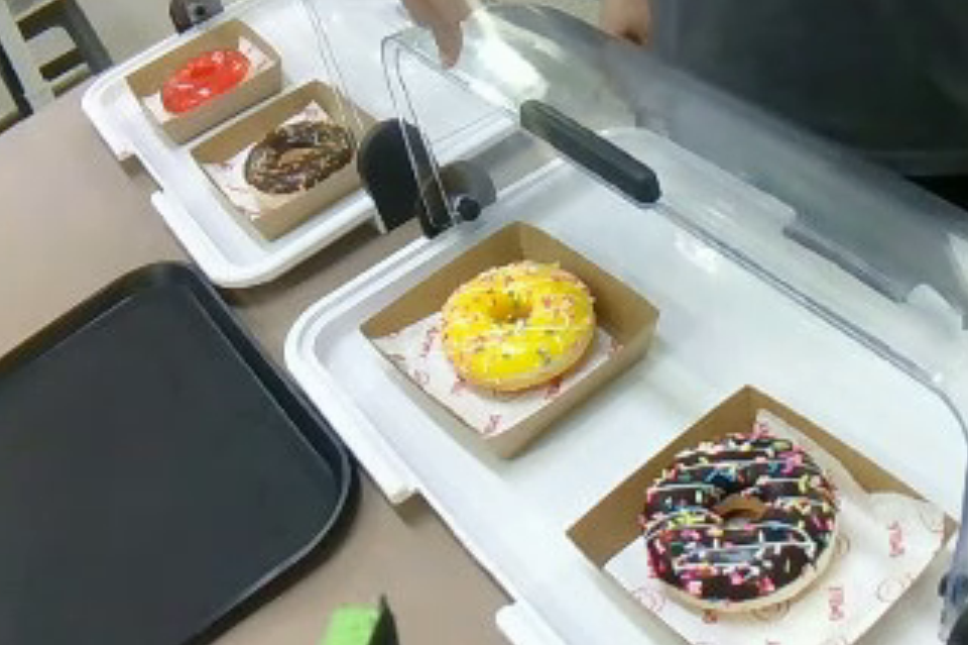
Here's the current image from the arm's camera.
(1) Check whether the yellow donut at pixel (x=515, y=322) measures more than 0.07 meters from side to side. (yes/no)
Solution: yes
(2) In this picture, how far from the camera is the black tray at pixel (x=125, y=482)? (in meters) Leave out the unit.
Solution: 0.635
